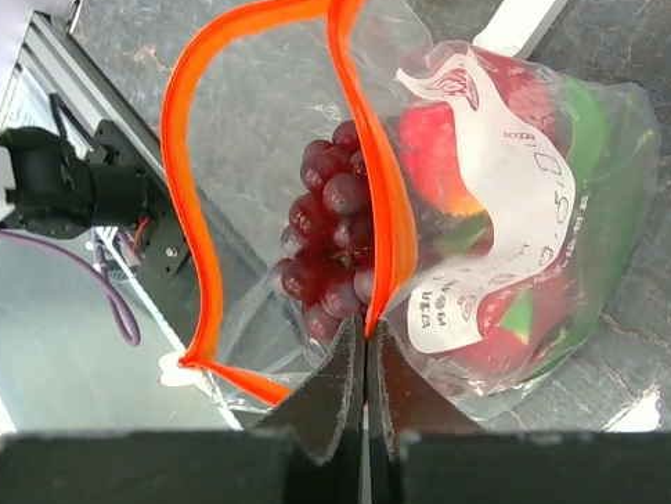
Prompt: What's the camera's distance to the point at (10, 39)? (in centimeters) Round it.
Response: 72 centimeters

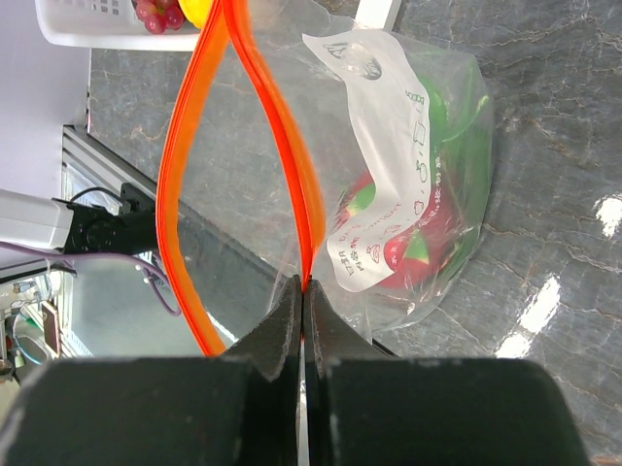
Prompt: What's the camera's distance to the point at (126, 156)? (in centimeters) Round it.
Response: 61 centimeters

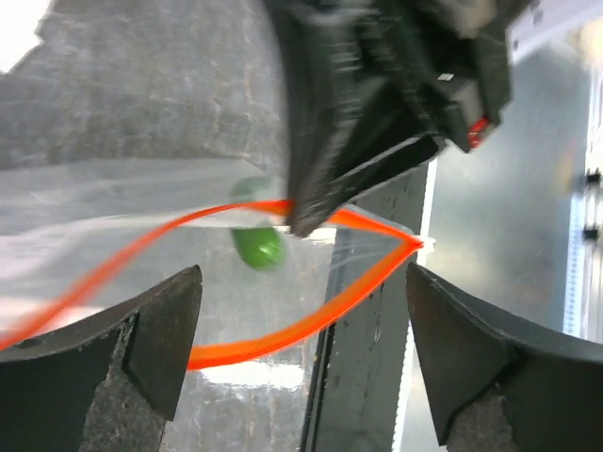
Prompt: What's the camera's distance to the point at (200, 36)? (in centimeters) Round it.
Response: 42 centimeters

